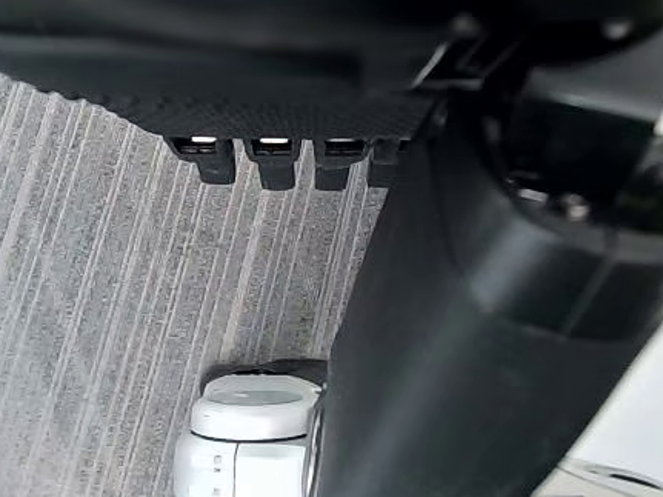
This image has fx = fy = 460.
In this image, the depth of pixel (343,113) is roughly 0.065 metres.
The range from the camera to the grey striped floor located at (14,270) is 0.572 metres.
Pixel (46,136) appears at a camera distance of 0.602 metres.
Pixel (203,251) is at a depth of 0.610 metres.
